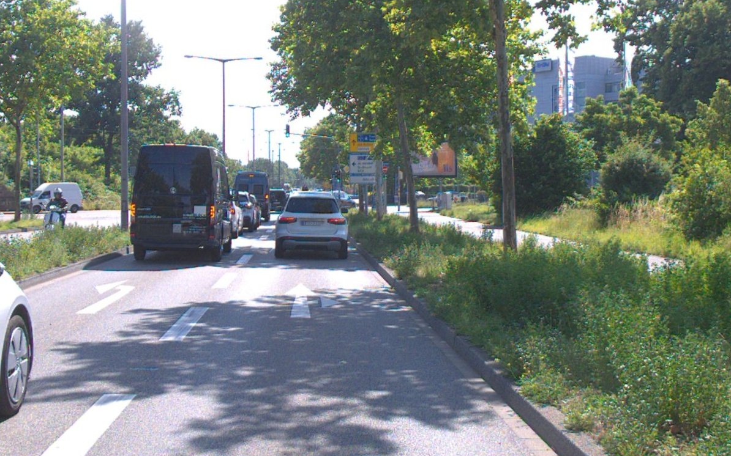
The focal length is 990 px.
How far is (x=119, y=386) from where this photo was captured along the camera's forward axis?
7.97 m

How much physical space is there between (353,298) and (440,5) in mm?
4586

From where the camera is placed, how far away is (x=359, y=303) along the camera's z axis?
47.5 feet

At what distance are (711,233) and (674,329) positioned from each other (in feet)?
68.1

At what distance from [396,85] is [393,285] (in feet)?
48.2

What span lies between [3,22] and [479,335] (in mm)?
42579

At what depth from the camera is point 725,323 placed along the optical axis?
9928mm

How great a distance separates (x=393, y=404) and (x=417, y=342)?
3277 mm

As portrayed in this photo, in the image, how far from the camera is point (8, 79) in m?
46.6

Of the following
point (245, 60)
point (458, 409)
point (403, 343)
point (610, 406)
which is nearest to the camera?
point (610, 406)

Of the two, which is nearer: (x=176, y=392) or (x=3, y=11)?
(x=176, y=392)

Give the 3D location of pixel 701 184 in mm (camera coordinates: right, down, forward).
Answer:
(9540, -1192, 28454)

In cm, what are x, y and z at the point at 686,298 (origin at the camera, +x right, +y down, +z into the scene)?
(352, 73, 1105)

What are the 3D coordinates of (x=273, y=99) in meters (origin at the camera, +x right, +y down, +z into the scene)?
(-5.59, -7.48, 60.13)

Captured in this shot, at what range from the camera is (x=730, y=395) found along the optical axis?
6.98 metres

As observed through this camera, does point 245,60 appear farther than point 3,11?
Yes

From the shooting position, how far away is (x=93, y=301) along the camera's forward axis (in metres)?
14.0

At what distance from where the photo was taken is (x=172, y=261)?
73.5 feet

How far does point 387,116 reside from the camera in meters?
36.1

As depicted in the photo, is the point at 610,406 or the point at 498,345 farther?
the point at 498,345

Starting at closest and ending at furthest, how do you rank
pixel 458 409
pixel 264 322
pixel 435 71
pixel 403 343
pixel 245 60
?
1. pixel 458 409
2. pixel 403 343
3. pixel 264 322
4. pixel 435 71
5. pixel 245 60

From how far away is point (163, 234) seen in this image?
21526mm

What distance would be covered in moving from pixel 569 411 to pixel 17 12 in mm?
46983
